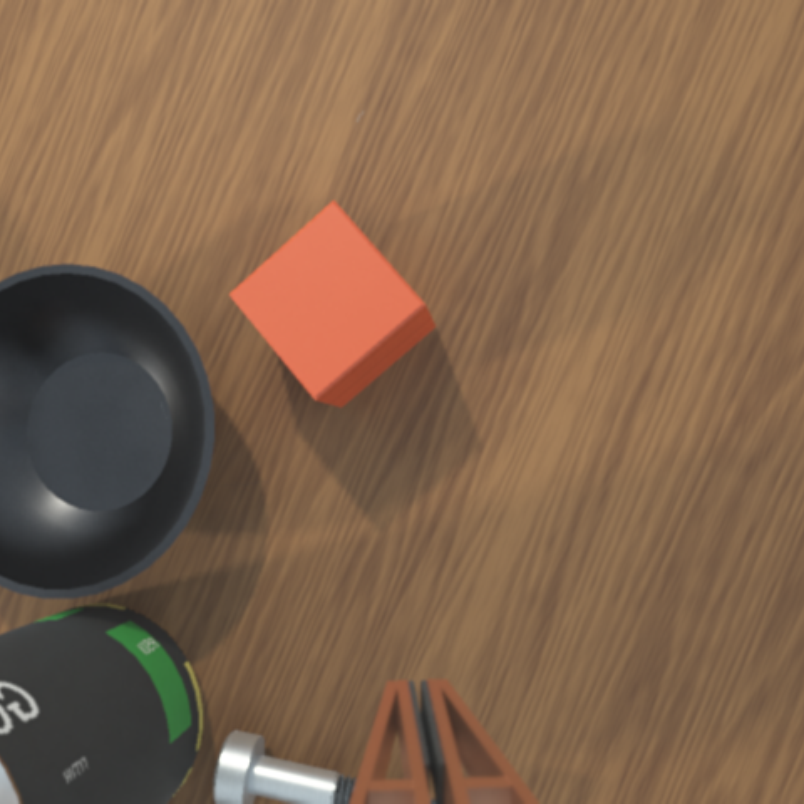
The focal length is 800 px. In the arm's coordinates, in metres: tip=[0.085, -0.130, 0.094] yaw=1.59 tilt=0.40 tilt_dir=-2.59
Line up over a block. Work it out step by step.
Block: at (334, 307)
Spot straight below the gripper: (460, 565)
Offset right in the picture ~ -0.030 m
Offset up in the picture ~ 0.079 m
Picture right, in the arm's axes = (cos(yaw), sin(yaw)) = (cos(1.59), sin(1.59)) = (-0.019, 1.000)
Picture up, in the arm's axes = (-sin(yaw), cos(yaw)) = (-1.000, -0.019)
Move = offset right * picture right + offset up * picture up = -0.030 * (-0.019, 1.000) + 0.079 * (-1.000, -0.019) = (-0.078, -0.032) m
New position = tip + move = (0.085, -0.130) + (-0.078, -0.032) = (0.007, -0.162) m
Distance to move = sqrt((-0.078)**2 + (-0.032)**2) = 0.084 m
Lined up to begin with (within 0.02 m)? 0.084 >= 0.02, so no
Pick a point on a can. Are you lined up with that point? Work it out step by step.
Can: at (10, 722)
Spot straight below the gripper: (460, 565)
Offset right in the picture ~ -0.098 m
Offset up in the picture ~ -0.023 m
Picture right, in the arm's axes = (cos(yaw), sin(yaw)) = (cos(1.59), sin(1.59)) = (-0.019, 1.000)
Picture up, in the arm's axes = (-sin(yaw), cos(yaw)) = (-1.000, -0.019)
Move = offset right * picture right + offset up * picture up = -0.098 * (-0.019, 1.000) + (-0.023) * (-1.000, -0.019) = (0.025, -0.098) m
New position = tip + move = (0.085, -0.130) + (0.025, -0.098) = (0.110, -0.228) m
Distance to move = sqrt(0.025**2 + (-0.098)**2) = 0.101 m
Lined up (within 0.02 m)? 0.101 >= 0.02, so no
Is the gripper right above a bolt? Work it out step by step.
Bolt: at (273, 776)
Spot straight below the gripper: (460, 565)
Offset right in the picture ~ -0.059 m
Offset up in the picture ~ -0.063 m
Picture right, in the arm's axes = (cos(yaw), sin(yaw)) = (cos(1.59), sin(1.59)) = (-0.019, 1.000)
Picture up, in the arm's axes = (-sin(yaw), cos(yaw)) = (-1.000, -0.019)
Move = offset right * picture right + offset up * picture up = -0.059 * (-0.019, 1.000) + (-0.063) * (-1.000, -0.019) = (0.064, -0.058) m
New position = tip + move = (0.085, -0.130) + (0.064, -0.058) = (0.149, -0.188) m
Distance to move = sqrt(0.064**2 + (-0.058)**2) = 0.086 m
Lined up (within 0.02 m)? 0.086 >= 0.02, so no
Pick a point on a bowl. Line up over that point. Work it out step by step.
Bowl: at (62, 431)
Spot straight below the gripper: (460, 565)
Offset right in the picture ~ -0.138 m
Offset up in the picture ~ 0.048 m
Picture right, in the arm's axes = (cos(yaw), sin(yaw)) = (cos(1.59), sin(1.59)) = (-0.019, 1.000)
Picture up, in the arm's axes = (-sin(yaw), cos(yaw)) = (-1.000, -0.019)
Move = offset right * picture right + offset up * picture up = -0.138 * (-0.019, 1.000) + 0.048 * (-1.000, -0.019) = (-0.045, -0.139) m
New position = tip + move = (0.085, -0.130) + (-0.045, -0.139) = (0.040, -0.269) m
Distance to move = sqrt((-0.045)**2 + (-0.139)**2) = 0.146 m
Lined up to begin with (within 0.02 m)? 0.146 >= 0.02, so no
